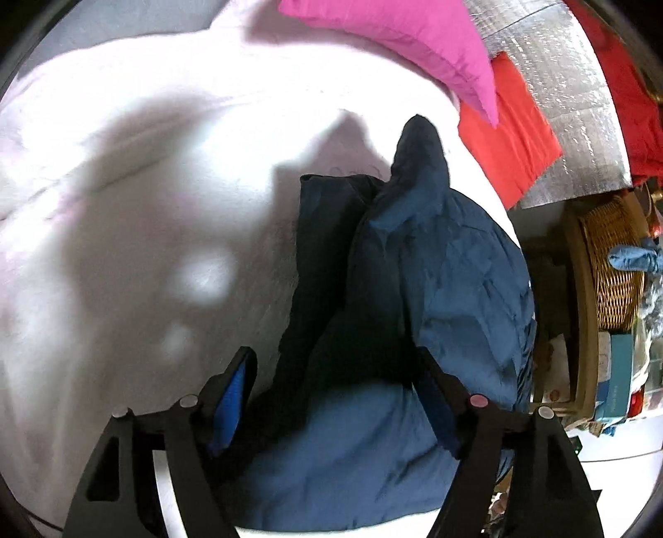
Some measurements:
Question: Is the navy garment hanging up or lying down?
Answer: It is lying down on the bed.

Question: For the spot at pixel (247, 217) and the spot at pixel (321, 473), how much farther from the camera is the first? Measure in millimetres.
Answer: About 74 mm.

Question: Find the distance between the spot at pixel (230, 234) and the camera. Measure in millimetres.
Answer: Roughly 146 mm from the viewpoint.

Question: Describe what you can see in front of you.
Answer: A dark navy padded garment lies on a bed with a pale, shiny cover, with your two gripper fingers reaching over it. A bright pink pillow and a red one sit at the top, next to a silvery quilted surface. On the right is a wooden shelf holding a wicker basket and assorted items.

Question: The bed at (145, 206) and the spot at pixel (487, 192): how much farther off is the second one? Measure in millimetres.
Answer: The gap is 359 mm.

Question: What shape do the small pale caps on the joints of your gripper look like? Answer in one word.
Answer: Round

